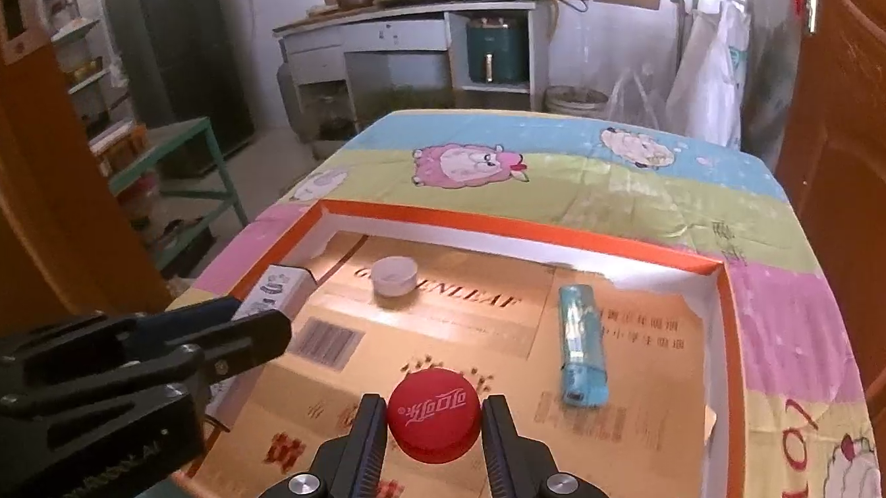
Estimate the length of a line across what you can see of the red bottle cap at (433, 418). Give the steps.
Actual size ≈ 3.0 cm
Opposite edges: (433, 368), (433, 462)
Apparent size = 462 - 368 = 94 px
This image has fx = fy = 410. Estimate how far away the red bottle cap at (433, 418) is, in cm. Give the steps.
Depth = focal length · actual size / apparent size = 410 · 3.0 / 94 = 13.1 cm
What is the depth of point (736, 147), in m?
0.99
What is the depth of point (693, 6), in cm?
117.4
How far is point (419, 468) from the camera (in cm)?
17.9
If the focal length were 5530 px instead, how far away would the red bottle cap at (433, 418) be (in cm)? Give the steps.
Depth = focal length · actual size / apparent size = 5530 · 3.0 / 94 = 176.5 cm
